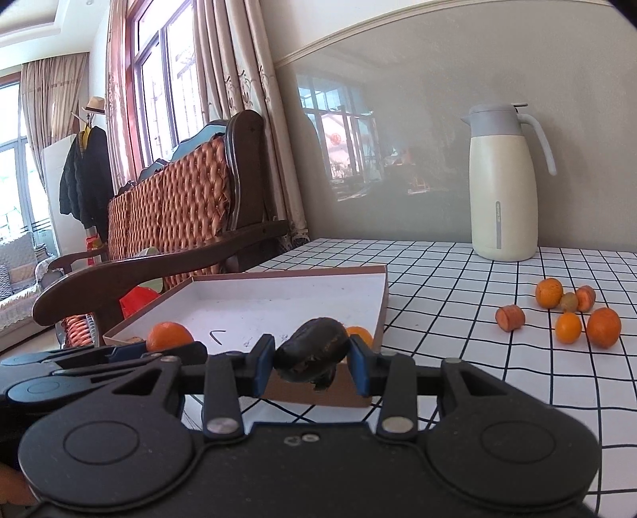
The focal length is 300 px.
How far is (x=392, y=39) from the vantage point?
51.6cm

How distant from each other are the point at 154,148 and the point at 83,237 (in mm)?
1142

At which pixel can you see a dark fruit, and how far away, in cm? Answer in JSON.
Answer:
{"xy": [311, 354], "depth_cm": 12.1}

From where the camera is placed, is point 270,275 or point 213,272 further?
point 213,272

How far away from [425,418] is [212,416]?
0.179 meters

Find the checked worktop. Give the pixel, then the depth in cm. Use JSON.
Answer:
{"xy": [498, 358], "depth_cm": 22.7}

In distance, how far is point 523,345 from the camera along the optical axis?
0.231 m

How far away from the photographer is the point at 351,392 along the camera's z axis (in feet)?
0.691

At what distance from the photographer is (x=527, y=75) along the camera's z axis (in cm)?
37.2

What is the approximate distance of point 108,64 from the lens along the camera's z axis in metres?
1.402

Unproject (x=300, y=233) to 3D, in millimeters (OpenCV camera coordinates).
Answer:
(-33, -108, 849)

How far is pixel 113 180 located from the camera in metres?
1.755

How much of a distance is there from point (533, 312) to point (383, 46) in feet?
2.094

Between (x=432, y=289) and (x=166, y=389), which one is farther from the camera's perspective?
(x=432, y=289)

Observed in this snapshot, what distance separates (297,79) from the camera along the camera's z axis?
71.2 centimetres

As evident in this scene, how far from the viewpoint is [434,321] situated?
31.6 cm

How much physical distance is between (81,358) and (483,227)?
21.58 inches

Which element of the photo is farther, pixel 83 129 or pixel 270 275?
pixel 83 129

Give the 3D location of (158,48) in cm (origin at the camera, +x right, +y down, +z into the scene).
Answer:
(-98.4, -142.2, 130.9)
